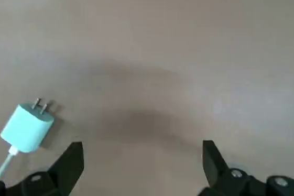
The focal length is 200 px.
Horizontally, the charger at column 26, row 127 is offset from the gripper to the left.
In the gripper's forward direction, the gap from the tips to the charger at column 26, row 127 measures 8.0 centimeters.
